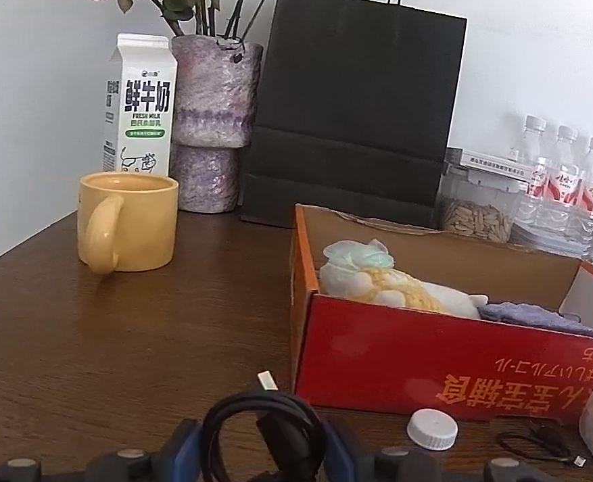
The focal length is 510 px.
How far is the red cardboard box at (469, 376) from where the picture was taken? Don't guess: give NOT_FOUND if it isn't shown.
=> Looks like 28.1 cm.
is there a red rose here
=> no
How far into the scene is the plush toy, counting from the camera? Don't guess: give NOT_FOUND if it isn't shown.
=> The plush toy sits about 35.3 cm away.
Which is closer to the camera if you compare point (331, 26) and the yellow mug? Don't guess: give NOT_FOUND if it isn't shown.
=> Looks like the yellow mug.
